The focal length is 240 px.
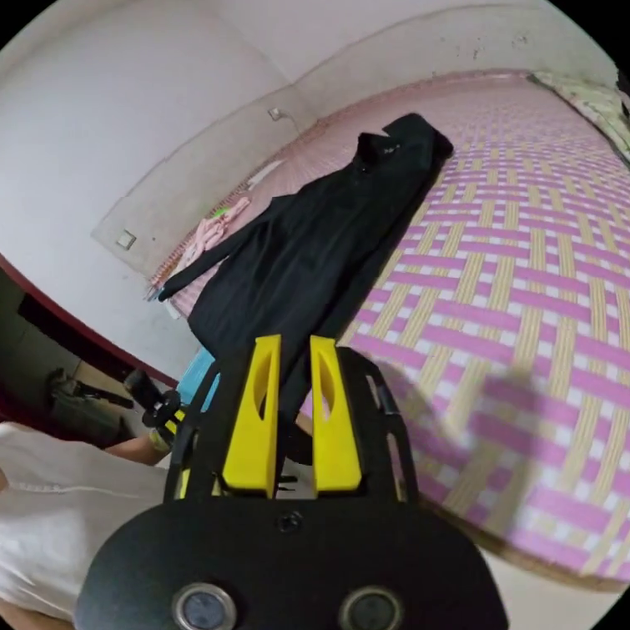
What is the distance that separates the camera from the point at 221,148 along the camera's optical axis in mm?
1450

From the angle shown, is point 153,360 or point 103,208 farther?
point 153,360

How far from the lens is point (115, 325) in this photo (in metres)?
1.234

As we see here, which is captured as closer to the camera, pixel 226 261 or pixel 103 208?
pixel 226 261

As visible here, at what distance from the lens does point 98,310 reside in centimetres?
113.9

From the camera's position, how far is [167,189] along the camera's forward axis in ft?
4.232

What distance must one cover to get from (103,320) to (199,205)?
1026mm

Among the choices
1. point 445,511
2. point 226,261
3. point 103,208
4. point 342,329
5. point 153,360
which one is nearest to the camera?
point 445,511

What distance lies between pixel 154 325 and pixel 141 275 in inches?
14.08

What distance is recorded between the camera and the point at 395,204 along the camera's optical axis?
31.0cm

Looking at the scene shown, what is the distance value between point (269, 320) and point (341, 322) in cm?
10.7

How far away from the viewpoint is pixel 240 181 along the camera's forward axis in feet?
5.294

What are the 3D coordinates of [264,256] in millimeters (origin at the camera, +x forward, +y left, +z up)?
(446, 96, 114)

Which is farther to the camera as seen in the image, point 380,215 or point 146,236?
point 146,236

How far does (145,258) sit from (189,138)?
91.8 centimetres

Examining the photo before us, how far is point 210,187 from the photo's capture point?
4.862 ft

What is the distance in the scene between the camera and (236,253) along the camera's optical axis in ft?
1.885

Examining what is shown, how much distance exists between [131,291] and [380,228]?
5.334 ft

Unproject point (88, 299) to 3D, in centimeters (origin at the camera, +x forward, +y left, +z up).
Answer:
(108.4, 143.7, 14.2)

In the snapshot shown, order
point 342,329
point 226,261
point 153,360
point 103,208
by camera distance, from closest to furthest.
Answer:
point 342,329, point 226,261, point 103,208, point 153,360

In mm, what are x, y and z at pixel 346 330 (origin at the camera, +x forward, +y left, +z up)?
(248, -34, -15)

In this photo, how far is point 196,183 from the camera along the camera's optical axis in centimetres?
140.9

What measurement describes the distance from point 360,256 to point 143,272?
5.214ft
